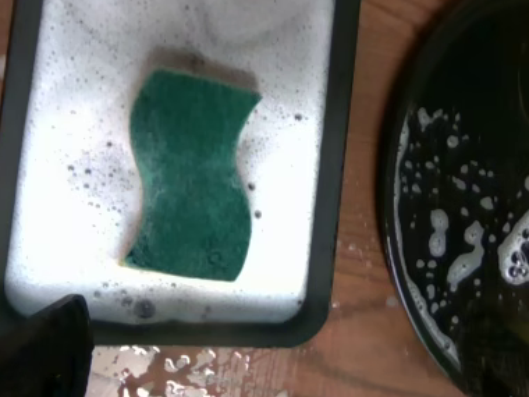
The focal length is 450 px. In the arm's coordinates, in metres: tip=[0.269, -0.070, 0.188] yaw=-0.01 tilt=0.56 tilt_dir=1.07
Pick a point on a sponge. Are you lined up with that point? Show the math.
Sponge: pixel (192, 174)
Where the gripper would land: (189, 230)
Error right in the picture ≈ 0.002 m
Error up in the picture ≈ 0.031 m
Picture right, in the arm's axes = (cos(yaw), sin(yaw)) = (cos(-0.01), sin(-0.01)) = (1.000, -0.010)
Picture up, in the arm's axes = (-sin(yaw), cos(yaw)) = (0.010, 1.000)
Move = error right · picture right + error up · picture up = 0.002 · (1.000, -0.010) + 0.031 · (0.010, 1.000) = (0.002, 0.031) m
Goal = tip + move = (0.269, -0.070) + (0.002, 0.031) = (0.271, -0.039) m
Distance to move = √(0.002² + 0.031²) = 0.031 m
Lined up (within 0.02 m)? 0.031 ≥ 0.02, so no
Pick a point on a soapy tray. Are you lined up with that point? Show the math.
Soapy tray: pixel (6, 188)
Where the gripper would land: (189, 230)
Error right in the picture ≈ -0.096 m
Error up in the picture ≈ 0.022 m
Picture right, in the arm's axes = (cos(yaw), sin(yaw)) = (cos(-0.01), sin(-0.01)) = (1.000, -0.010)
Picture up, in the arm's axes = (-sin(yaw), cos(yaw)) = (0.010, 1.000)
Move = error right · picture right + error up · picture up = -0.096 · (1.000, -0.010) + 0.022 · (0.010, 1.000) = (-0.096, 0.023) m
Goal = tip + move = (0.269, -0.070) + (-0.096, 0.023) = (0.173, -0.047) m
Distance to move = √((-0.096)² + 0.023²) = 0.099 m
Lined up (within 0.02 m)? 0.099 ≥ 0.02, so no
